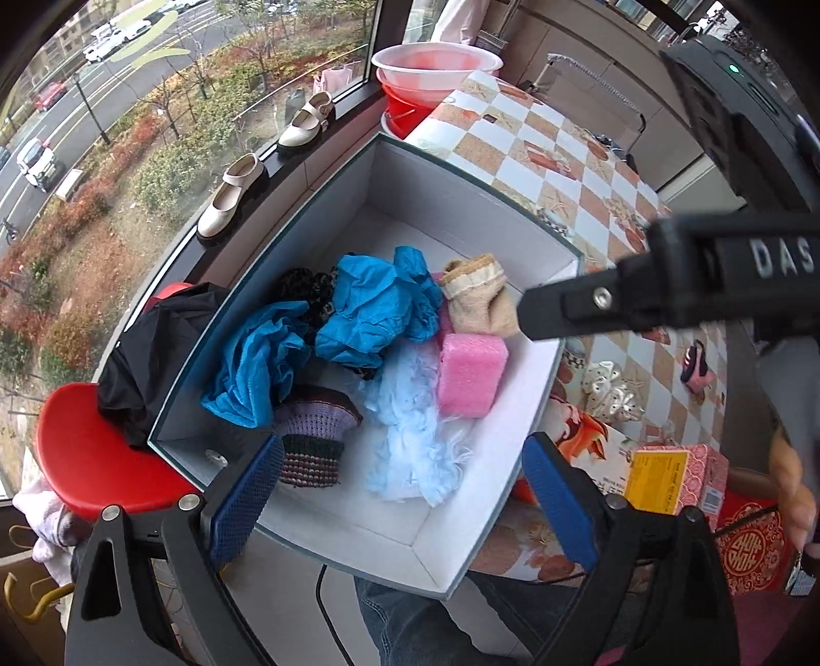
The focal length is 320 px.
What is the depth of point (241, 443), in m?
0.230
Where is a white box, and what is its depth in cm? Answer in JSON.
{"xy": [462, 226], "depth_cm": 27.6}
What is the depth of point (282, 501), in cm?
20.0
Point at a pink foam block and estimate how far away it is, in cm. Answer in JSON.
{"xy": [469, 377], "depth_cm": 23.3}
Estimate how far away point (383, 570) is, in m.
0.158
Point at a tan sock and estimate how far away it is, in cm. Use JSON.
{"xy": [479, 300], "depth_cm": 23.2}
